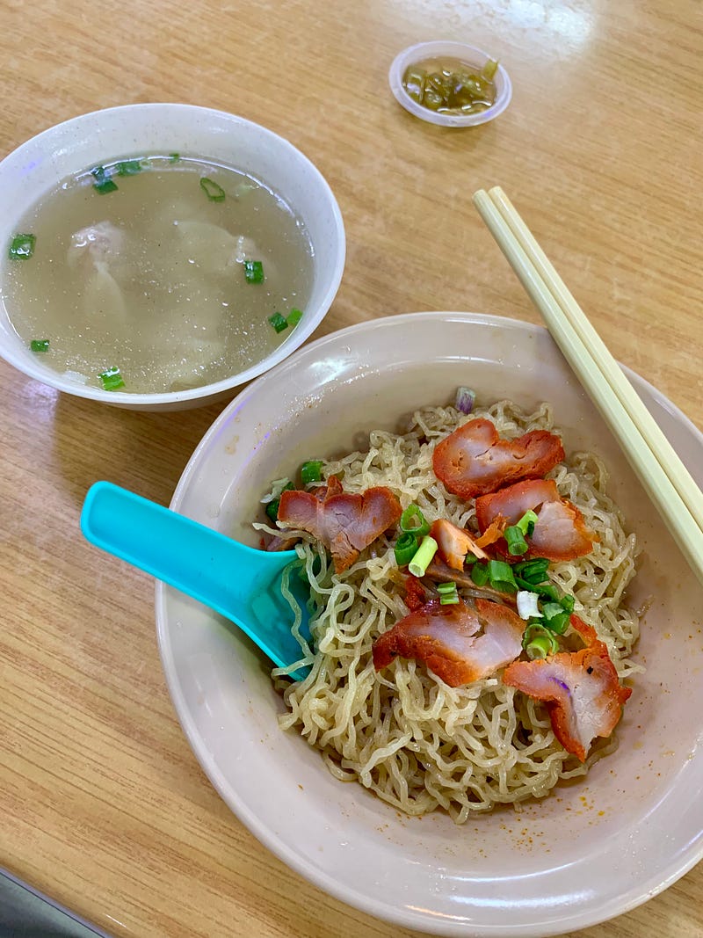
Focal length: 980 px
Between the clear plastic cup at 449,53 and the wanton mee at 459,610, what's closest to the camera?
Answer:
wanton mee
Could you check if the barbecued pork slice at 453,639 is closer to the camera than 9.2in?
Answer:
No
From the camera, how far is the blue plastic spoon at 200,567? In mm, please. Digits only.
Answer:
326
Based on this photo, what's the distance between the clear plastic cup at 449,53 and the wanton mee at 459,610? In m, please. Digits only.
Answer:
0.334
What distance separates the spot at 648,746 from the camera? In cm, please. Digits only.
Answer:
34.2
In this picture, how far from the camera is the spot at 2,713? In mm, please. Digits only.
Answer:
363
